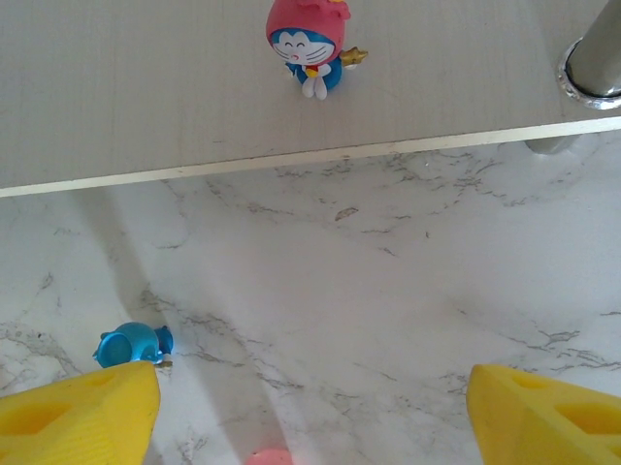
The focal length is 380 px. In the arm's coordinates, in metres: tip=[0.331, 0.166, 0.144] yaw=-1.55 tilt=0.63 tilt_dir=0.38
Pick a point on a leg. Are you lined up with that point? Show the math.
Leg: pixel (597, 58)
Where the gripper would land if lowered vertically: (370, 333)
Gap right in the picture ≈ 0.087 m
Gap up in the picture ≈ 0.100 m
Picture right, in the arm's axes = (cos(yaw), sin(yaw)) = (cos(-1.55), sin(-1.55)) = (0.021, -1.000)
Picture up, in the arm's axes = (-sin(yaw), cos(yaw)) = (1.000, 0.021)
Move = gap right · picture right + gap up · picture up = 0.087 · (0.021, -1.000) + 0.100 · (1.000, 0.021) = (0.102, -0.085) m
Goal = tip + move = (0.331, 0.166) + (0.102, -0.085) = (0.433, 0.081) m
Length of the move = √(0.102² + (-0.085)²) = 0.133 m
Lined up (within 0.02 m)? 0.133 ≥ 0.02, so no
